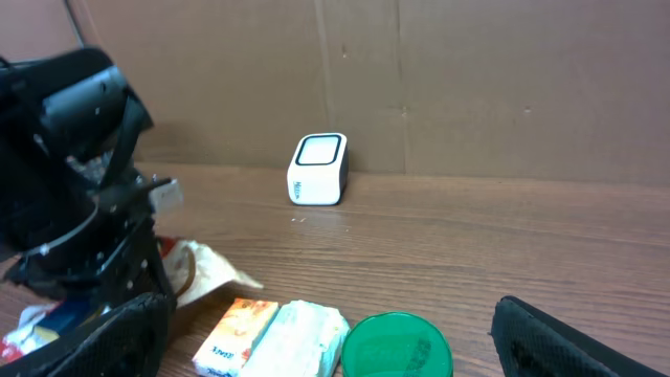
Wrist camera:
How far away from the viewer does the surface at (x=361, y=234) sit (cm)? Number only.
47.4

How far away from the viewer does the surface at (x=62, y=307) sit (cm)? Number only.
24.4

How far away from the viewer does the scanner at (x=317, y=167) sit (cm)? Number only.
55.3

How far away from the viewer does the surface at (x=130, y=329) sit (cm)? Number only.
7.8

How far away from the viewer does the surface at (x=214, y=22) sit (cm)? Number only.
67.9

